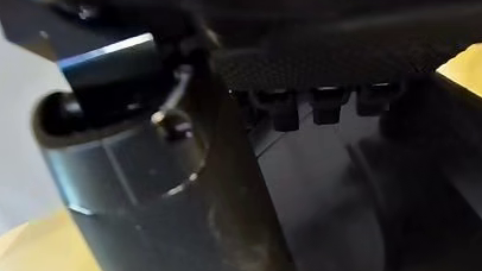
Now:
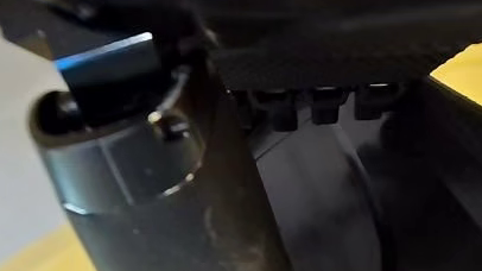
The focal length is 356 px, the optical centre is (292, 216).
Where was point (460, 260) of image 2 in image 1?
moved
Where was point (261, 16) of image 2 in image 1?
on the gripper
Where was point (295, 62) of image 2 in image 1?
on the gripper
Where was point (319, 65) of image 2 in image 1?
on the gripper
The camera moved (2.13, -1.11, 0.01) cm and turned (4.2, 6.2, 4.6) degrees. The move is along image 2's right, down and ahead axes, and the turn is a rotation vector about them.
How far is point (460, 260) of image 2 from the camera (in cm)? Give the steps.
Same point in image 1: it moved, so can't triangulate
Depth ≈ 13.0 cm
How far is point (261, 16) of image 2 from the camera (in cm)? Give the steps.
Same point in image 1: it moves with the camera, so can't triangulate
Depth ≈ 5.4 cm
